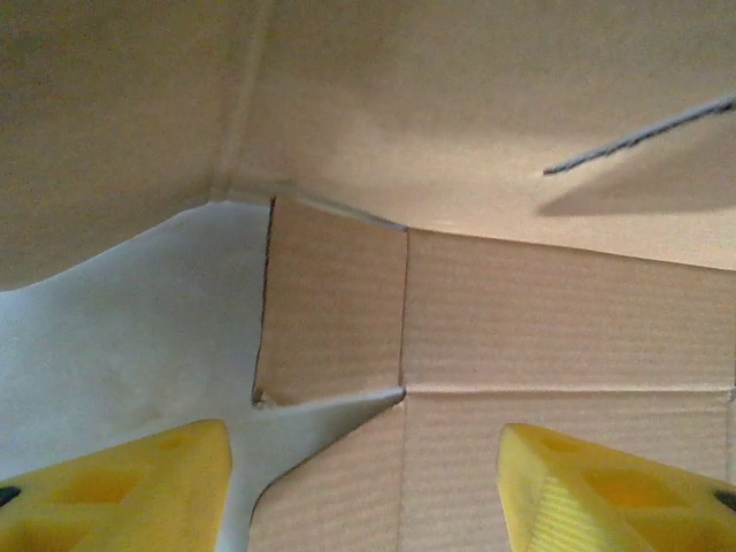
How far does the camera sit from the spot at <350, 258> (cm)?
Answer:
Somewhere near 12.0 cm.
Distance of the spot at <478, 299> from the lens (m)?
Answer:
Its depth is about 0.142 m.
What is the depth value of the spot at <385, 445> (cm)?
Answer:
The camera is 13.0 cm from the spot at <385, 445>.
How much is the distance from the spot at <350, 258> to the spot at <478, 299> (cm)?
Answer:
My estimate is 4.7 cm.
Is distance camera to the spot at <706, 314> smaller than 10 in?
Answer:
Yes.
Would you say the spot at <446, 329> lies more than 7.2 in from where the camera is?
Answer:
No.
